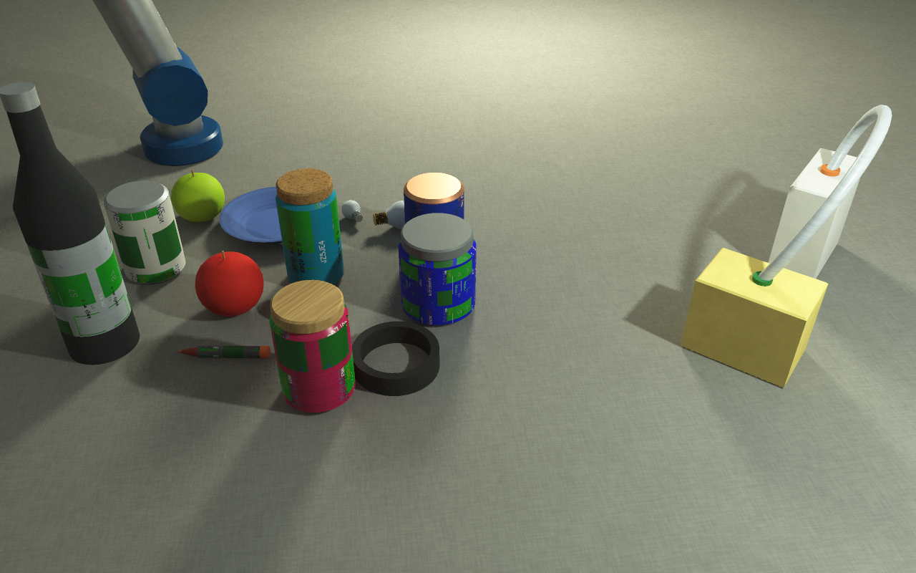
**Question:** Please tell me the depth of the marker at 228,352 as seen from the camera.
**Answer:** 860 millimeters

**Question:** What distance separates the surface at 8,225 from the camera?
**Answer:** 1088 millimeters

**Question:** Which of the bulb at 391,215 and the jar at 437,268 is the camera farther from?
**Answer:** the bulb

**Question:** Give an estimate of the distance between the marker at 228,352 and the jar at 437,268.
**Answer:** 246 millimeters

